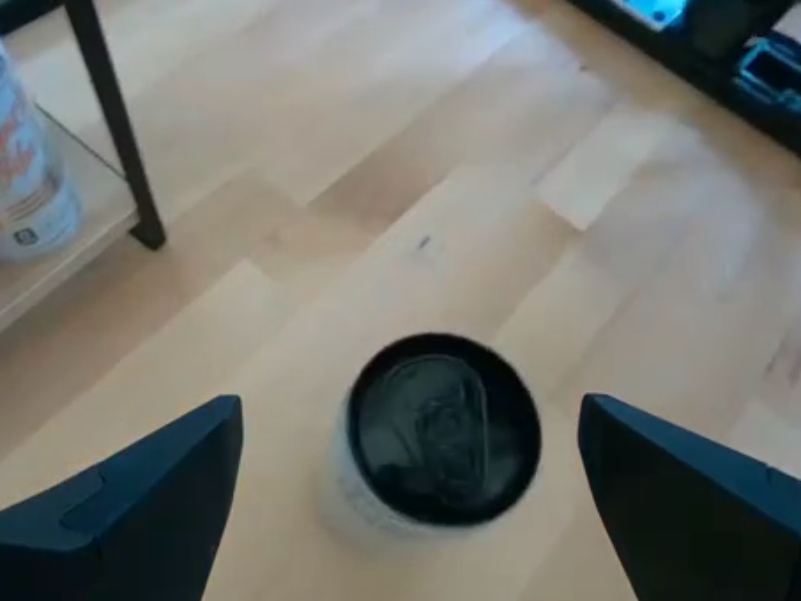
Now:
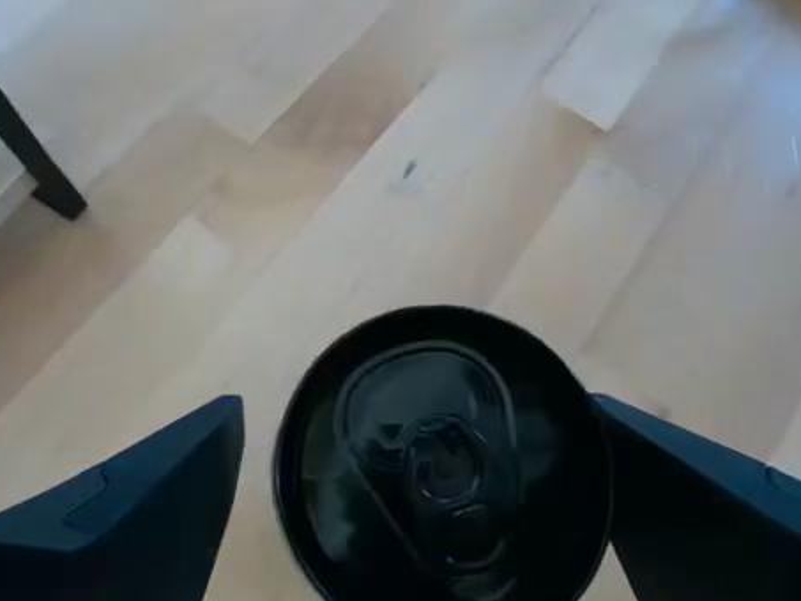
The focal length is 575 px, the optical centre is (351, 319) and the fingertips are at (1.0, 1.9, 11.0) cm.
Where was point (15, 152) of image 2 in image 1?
[133, 195]
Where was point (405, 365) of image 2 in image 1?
[427, 361]
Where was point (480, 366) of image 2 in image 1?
[473, 379]
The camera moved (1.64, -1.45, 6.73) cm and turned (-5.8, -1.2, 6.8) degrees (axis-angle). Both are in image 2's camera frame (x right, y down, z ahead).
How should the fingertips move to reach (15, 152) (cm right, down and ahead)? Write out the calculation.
In image 1: (133, 195)
Lens distortion: small
With the camera's turn undone = (133, 195) rotated by (5.8, 1.2, -6.8) degrees = (125, 161)
Disparity in x = 125 − 15 = 110 px
Pixels from centre = 125 − 351 = -226 px
Depth = (focal length × move right − pixels from centre × move ahead) ÷ disparity = (575 × 1.64 − (-226) × 6.73) ÷ 110 = (943 − (-1520.98)) ÷ 110 = 2463.98 ÷ 110 = 22.4 cm
Right of the camera ≈ -13.3 cm
Down from the camera ≈ -6.6 cm
From the fingertips = (right, down, depth) − fingertips = (-13.3, -6.6, 22.4) − (1.0, 1.9, 11.0) = (-14.3, -8.5, 11.4) cm
Between the fingers? no
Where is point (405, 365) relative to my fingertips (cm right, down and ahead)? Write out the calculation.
In image 1: (427, 361)
Lens distortion: small
With the camera's turn undone = (427, 361) rotated by (5.8, 1.2, -6.8) degrees = (440, 293)
Disparity in y = 293 − 365 = -72 px
Pixels from centre = 293 − 319 = -26 px
Depth = (focal length × move down − pixels from centre × move ahead) ÷ disparity = (575 × (-1.45) − (-26) × 6.73) ÷ (-72) = (-833.75 − (-174.98)) ÷ (-72) = -658.77 ÷ (-72) = 9.1 cm
Right of the camera = (x − centre x) × depth ÷ focal length = (405 − 351) × 9.1 ÷ 575 = 0.9 cm
Down from the camera = (y − centre y) × depth ÷ focal length = (365 − 319) × 9.1 ÷ 575 = 0.7 cm
From the fingertips = (right, down, depth) − fingertips = (0.9, 0.7, 9.1) − (1.0, 1.9, 11.0) = (-0.1, -1.2, -1.9) cm
Between the fingers? maybe
